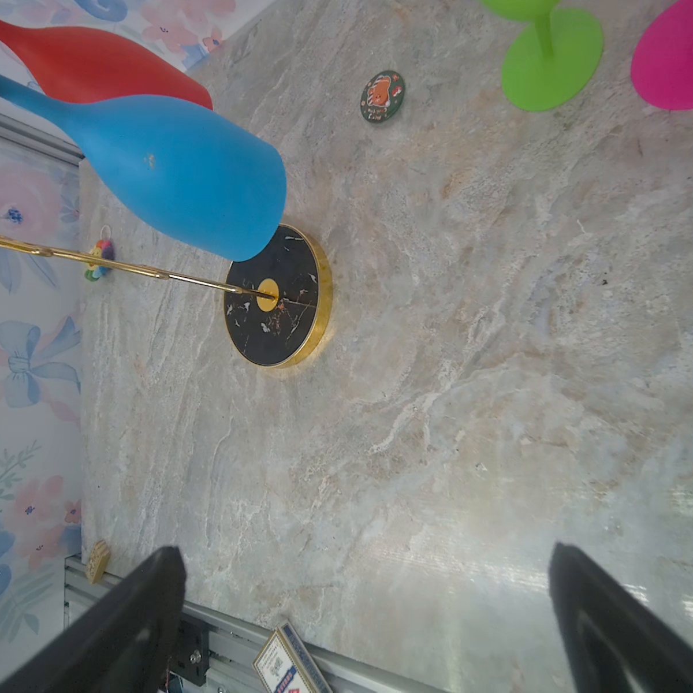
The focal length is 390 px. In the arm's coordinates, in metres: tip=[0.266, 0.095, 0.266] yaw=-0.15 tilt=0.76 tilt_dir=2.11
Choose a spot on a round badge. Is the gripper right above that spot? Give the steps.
Round badge: pixel (382, 96)
Going straight down, the gripper lands at: (527, 439)
Gap right in the picture ~ -0.122 m
Gap up in the picture ~ 0.314 m
Picture right, in the arm's axes = (cos(yaw), sin(yaw)) = (cos(-0.15), sin(-0.15)) = (0.989, -0.149)
Picture up, in the arm's axes = (-sin(yaw), cos(yaw)) = (0.149, 0.989)
Move = gap right * picture right + gap up * picture up = -0.122 * (0.989, -0.149) + 0.314 * (0.149, 0.989) = (-0.074, 0.329) m
New position = tip + move = (0.266, 0.095) + (-0.074, 0.329) = (0.192, 0.424) m
Length of the move = sqrt((-0.074)**2 + 0.329**2) = 0.337 m
Lined up (within 0.02 m)? 0.337 >= 0.02, so no
